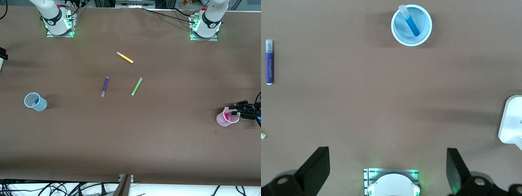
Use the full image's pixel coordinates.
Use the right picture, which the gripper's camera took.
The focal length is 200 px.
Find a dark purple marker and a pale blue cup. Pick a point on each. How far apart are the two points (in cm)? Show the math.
Dark purple marker: pixel (269, 62), depth ≈ 55.4 cm
Pale blue cup: pixel (403, 32), depth ≈ 53.2 cm
Gap across the image ≈ 38.2 cm
Depth gap = 55.4 - 53.2 = 2.2 cm
Total distance = √(gap across the image² + depth gap²) = √(38.2² + 2.2²) = 38.3 cm
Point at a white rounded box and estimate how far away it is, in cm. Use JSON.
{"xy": [521, 118], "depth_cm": 60.7}
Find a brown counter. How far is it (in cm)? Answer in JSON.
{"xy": [469, 74], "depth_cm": 57.9}
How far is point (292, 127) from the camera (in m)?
0.638
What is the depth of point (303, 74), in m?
0.576
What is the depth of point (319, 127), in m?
0.639
